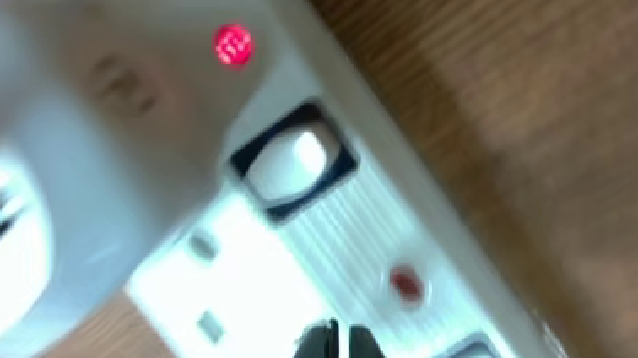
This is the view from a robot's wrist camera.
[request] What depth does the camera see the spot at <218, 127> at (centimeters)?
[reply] 9.7cm.
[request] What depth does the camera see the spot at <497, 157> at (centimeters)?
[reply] 10.7cm.
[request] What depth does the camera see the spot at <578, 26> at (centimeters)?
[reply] 9.2cm.
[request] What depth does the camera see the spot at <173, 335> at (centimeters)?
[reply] 12.5cm.
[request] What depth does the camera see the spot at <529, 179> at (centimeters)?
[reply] 10.6cm.
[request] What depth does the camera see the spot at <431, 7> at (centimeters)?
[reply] 10.0cm.
